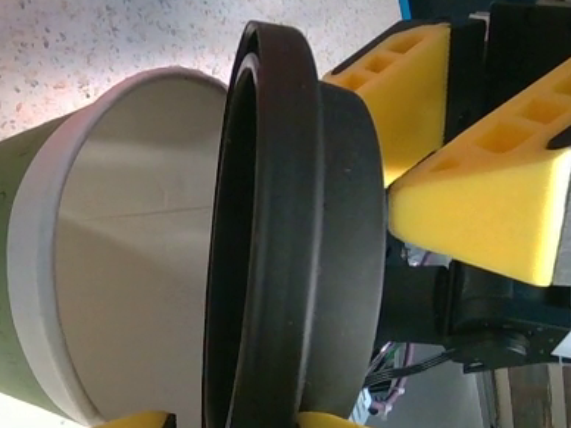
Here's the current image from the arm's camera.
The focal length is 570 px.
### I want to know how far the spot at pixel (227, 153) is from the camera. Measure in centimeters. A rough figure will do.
13cm

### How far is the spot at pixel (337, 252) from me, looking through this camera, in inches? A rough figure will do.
3in

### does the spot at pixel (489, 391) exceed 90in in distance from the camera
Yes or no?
no

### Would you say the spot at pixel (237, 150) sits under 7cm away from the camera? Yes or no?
no

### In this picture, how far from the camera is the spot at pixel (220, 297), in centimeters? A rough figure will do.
14cm

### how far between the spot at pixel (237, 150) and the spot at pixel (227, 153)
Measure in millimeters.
3mm

